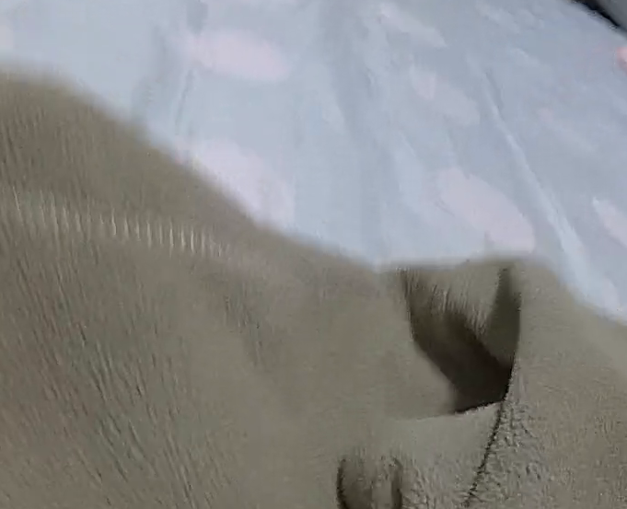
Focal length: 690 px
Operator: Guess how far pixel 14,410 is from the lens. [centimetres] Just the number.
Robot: 13.0
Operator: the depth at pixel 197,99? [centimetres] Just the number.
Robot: 35.7
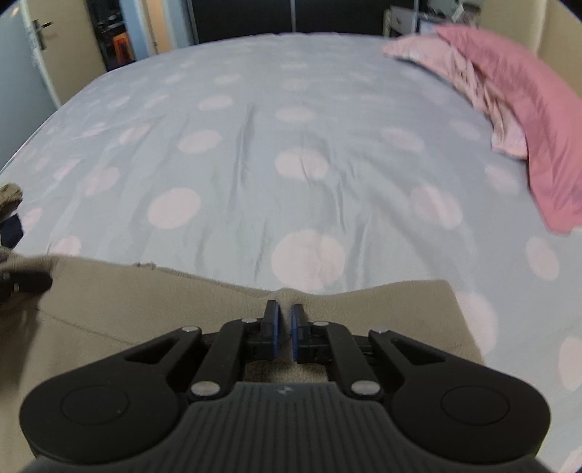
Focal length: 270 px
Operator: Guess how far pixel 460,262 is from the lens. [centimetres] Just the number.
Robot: 24.9
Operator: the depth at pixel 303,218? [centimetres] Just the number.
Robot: 29.4
